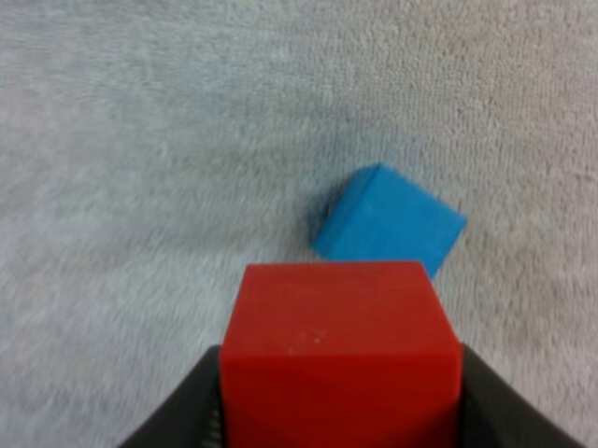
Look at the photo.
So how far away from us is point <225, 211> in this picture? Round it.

About 23 centimetres

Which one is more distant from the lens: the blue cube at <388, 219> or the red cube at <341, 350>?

The blue cube

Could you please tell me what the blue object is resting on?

The blue object is resting on a grey, fabric-like surface.

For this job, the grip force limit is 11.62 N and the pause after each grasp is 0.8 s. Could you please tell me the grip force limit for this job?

The grip force limit for this job is 11.62 N.

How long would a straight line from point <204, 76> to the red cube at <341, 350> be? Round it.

About 17 centimetres

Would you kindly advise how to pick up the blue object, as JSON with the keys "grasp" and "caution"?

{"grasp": "Align the open fingers with two opposite flat sides and close gently", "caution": "Empty the gripper first and avoid dragging the object across the surface beneath it"}

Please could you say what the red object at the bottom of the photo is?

A red cube-shaped block

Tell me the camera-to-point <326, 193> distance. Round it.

About 24 centimetres

